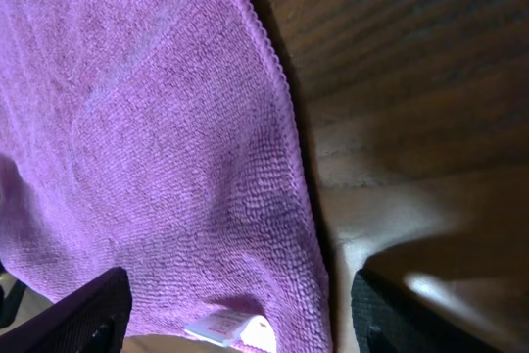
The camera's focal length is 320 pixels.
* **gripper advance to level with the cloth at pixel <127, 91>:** 6.4 cm
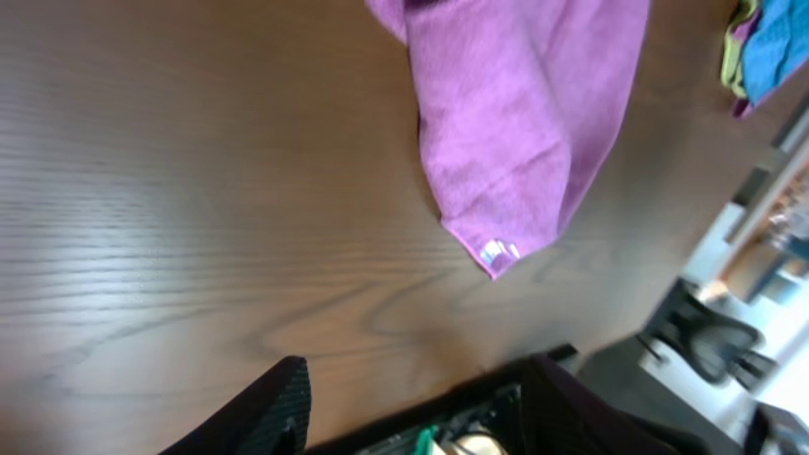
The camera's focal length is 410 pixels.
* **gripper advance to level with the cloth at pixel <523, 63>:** 17.1 cm
